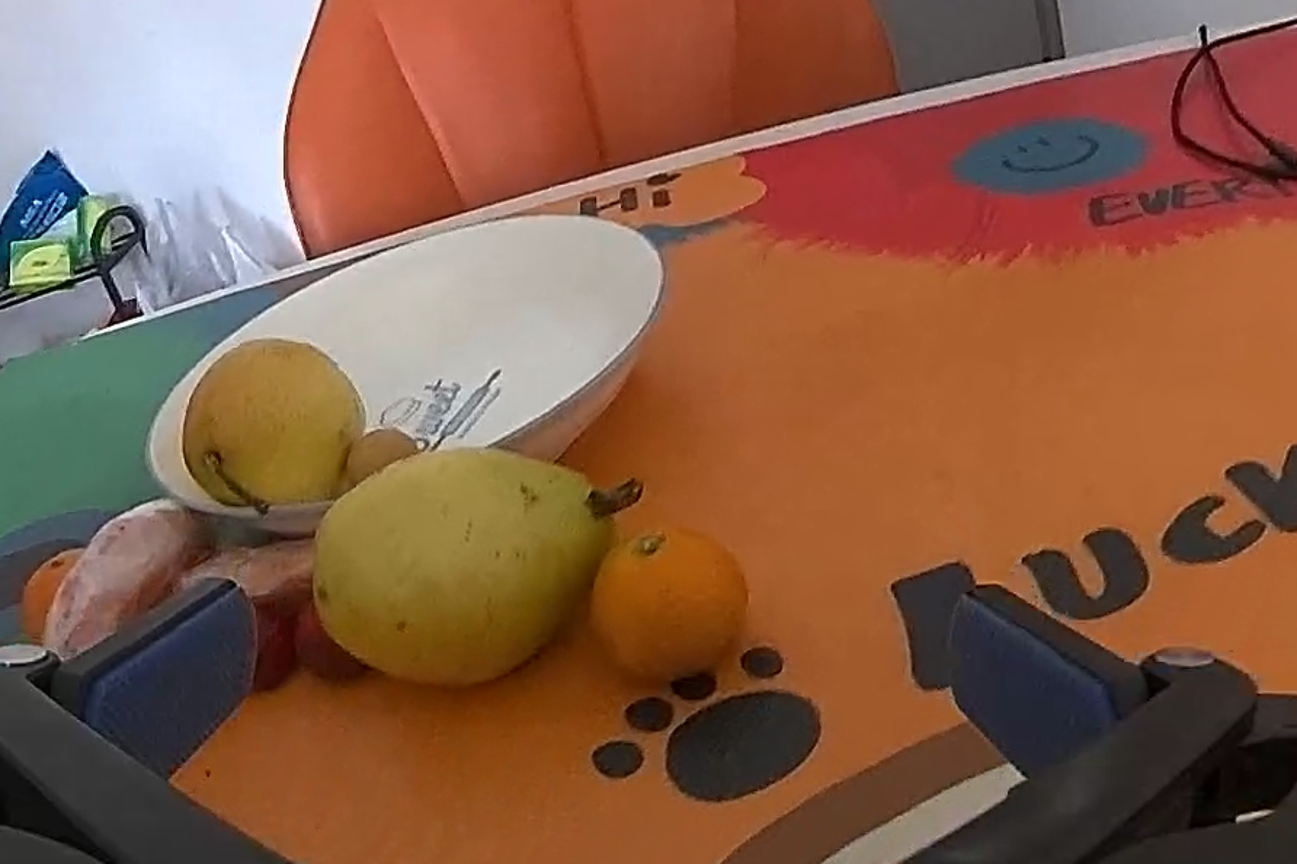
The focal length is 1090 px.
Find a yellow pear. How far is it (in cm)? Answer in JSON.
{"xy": [271, 421], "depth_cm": 33.2}
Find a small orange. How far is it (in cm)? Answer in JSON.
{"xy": [668, 600], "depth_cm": 24.9}
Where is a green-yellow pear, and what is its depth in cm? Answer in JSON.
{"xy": [457, 563], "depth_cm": 25.3}
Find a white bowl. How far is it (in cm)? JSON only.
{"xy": [551, 287], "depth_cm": 43.8}
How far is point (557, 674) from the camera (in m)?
0.28
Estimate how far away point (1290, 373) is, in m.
0.28
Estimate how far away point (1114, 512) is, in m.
0.26
